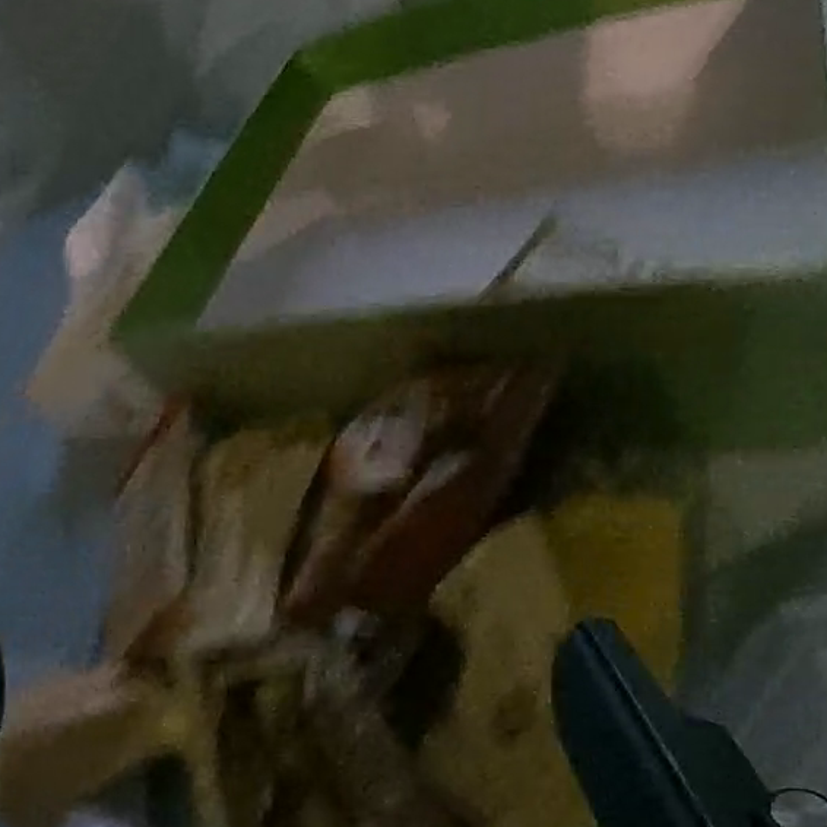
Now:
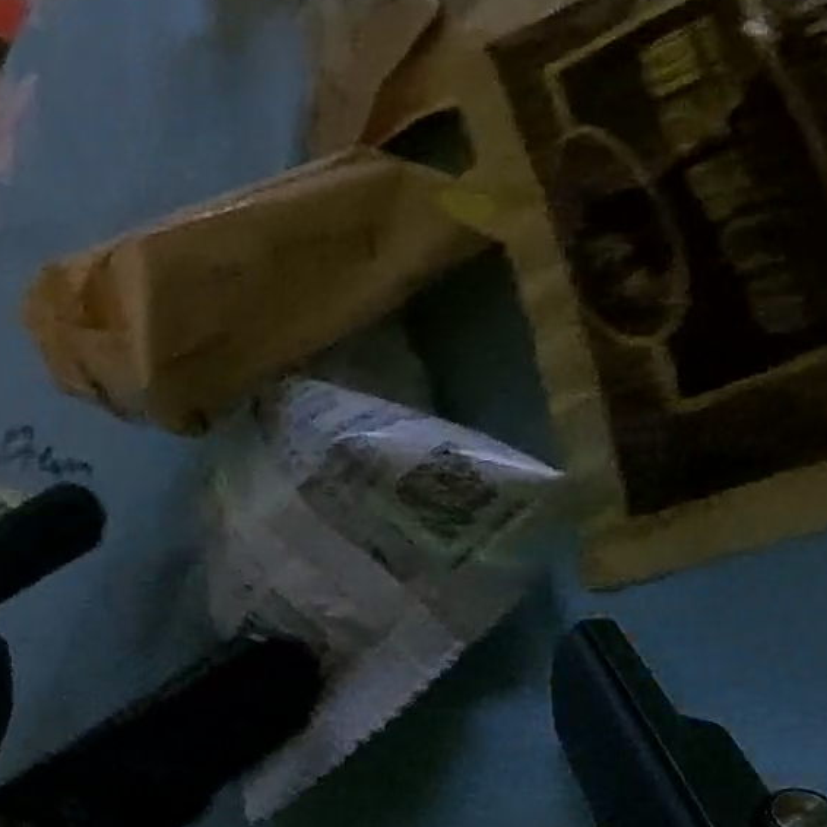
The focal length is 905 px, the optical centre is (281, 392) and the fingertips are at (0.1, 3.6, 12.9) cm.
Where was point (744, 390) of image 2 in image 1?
out of view
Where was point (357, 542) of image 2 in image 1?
out of view
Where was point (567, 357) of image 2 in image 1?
[213, 816]
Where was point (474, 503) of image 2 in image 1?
out of view
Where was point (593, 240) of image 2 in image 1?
[230, 765]
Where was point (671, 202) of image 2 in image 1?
[265, 757]
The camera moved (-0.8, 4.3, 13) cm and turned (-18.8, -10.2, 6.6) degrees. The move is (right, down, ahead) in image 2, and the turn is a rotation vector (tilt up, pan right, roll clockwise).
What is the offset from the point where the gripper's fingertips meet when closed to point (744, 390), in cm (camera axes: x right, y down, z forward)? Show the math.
Match in image 1: out of view, so can't triangulate
Estimated depth ≈ 11.1 cm
Right of the camera ≈ 6.3 cm
Down from the camera ≈ 0.0 cm
Offset = (right, down, depth) - fingertips = (6.3, 0.0, 11.1) - (0.1, 3.6, 12.9) = (6.2, -3.6, -1.8) cm
Between the fingers? no
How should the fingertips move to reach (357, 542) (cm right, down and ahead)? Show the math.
Match in image 1: out of view, so can't triangulate
Estimated depth ≈ 12.8 cm
Right of the camera = (x - centre x) × depth / focal length = (357 - 281) × 12.8 / 905 = 1.1 cm
Down from the camera = (y - centre y) × depth / focal length = (542 - 392) × 12.8 / 905 = 2.1 cm
Offset = (right, down, depth) - fingertips = (1.1, 2.1, 12.8) - (0.1, 3.6, 12.9) = (1.0, -1.5, -0.1) cm
Between the fingers? maybe
